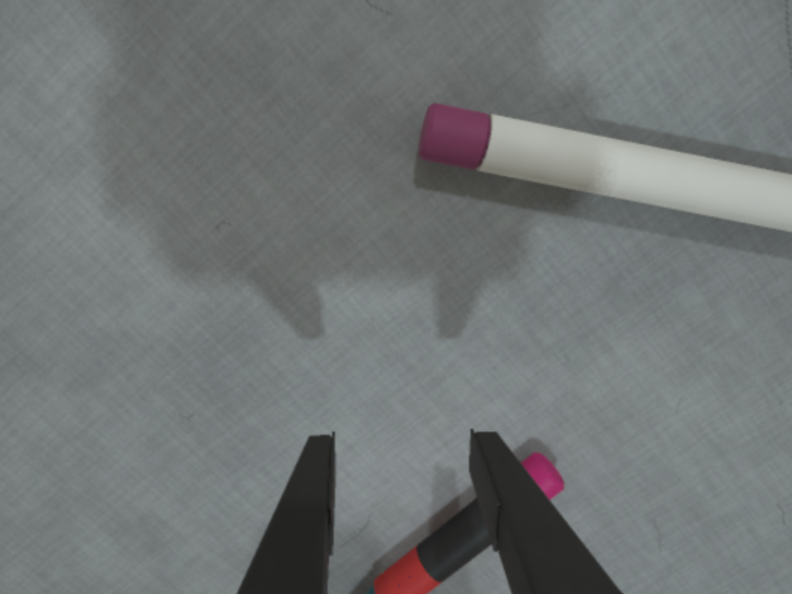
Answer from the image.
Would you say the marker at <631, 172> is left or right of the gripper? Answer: right
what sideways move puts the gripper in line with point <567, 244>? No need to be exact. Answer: right 5 cm
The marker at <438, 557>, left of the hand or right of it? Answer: right
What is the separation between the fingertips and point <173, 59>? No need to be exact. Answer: 10 cm
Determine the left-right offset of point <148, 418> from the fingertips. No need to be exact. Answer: left 7 cm
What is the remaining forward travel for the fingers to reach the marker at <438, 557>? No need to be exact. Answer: 3 cm
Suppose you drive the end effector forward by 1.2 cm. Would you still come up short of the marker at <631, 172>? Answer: yes
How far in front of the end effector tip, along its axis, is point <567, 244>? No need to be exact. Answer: 4 cm
